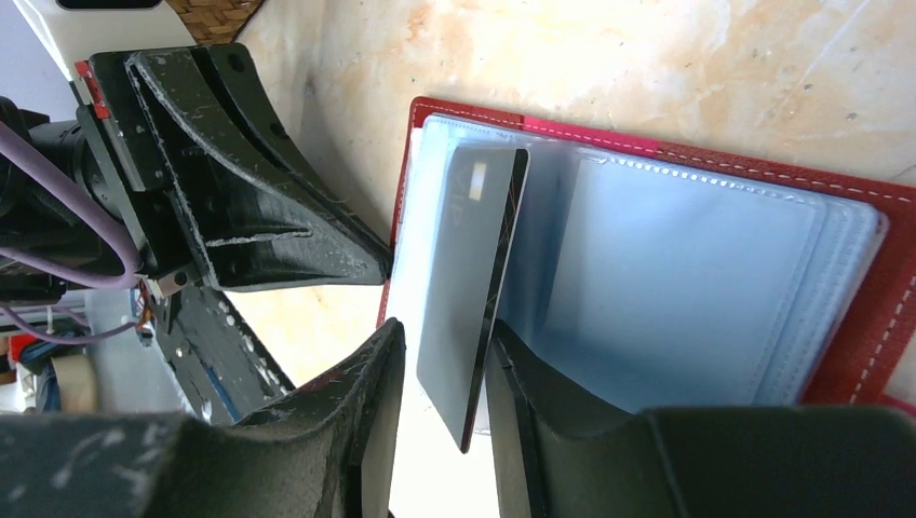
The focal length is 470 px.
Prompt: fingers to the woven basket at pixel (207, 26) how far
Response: 24.9 cm

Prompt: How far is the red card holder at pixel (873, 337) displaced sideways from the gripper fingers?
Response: Right by 8.8 cm

